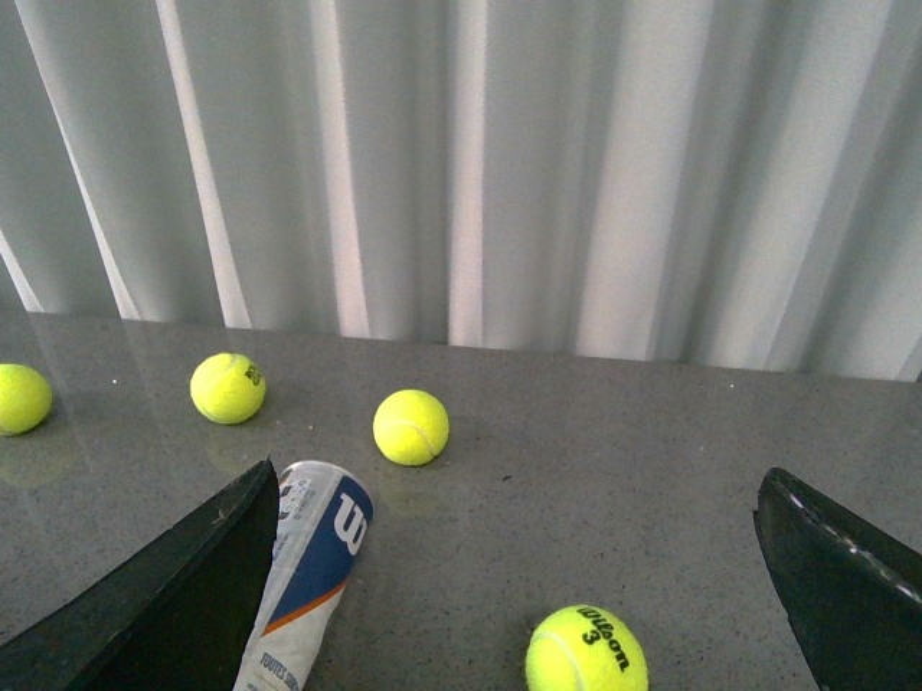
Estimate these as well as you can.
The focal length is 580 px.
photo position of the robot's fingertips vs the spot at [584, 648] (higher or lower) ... higher
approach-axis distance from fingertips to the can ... 0.205 m
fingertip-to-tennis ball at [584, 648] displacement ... right 0.057 m, down 0.220 m and forward 0.109 m
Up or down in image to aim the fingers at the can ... down
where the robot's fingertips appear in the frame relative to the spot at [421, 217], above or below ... below
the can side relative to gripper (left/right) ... left
